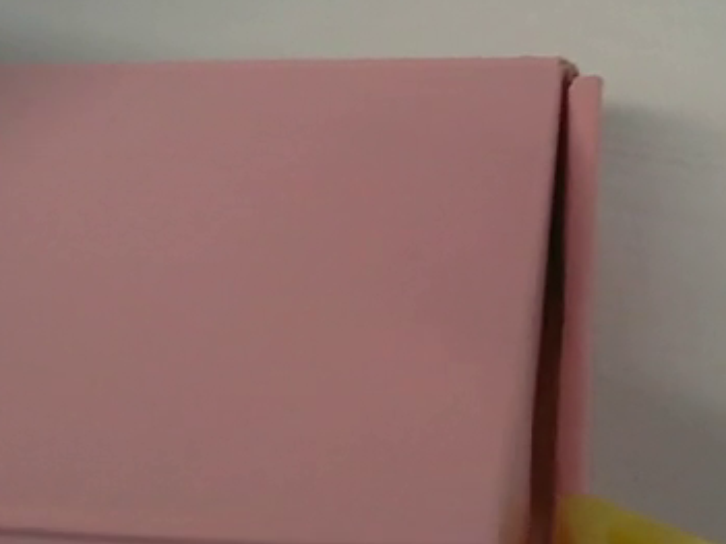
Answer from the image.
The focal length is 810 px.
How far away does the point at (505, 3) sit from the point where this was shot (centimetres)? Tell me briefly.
The depth is 20.5 cm.

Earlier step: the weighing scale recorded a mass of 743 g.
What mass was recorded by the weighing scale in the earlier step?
743 g

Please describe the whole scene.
A pink, box-like object with a broad, flat face fills most of the view, and a narrow pink strip runs along its right side beyond a dark gap. The background is a plain, pale grey surface. Part of a yellow object is visible at the bottom right corner.

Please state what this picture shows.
The picture shows a close view of a pink, box-like object with a dark gap along its right side, set against a pale surface.

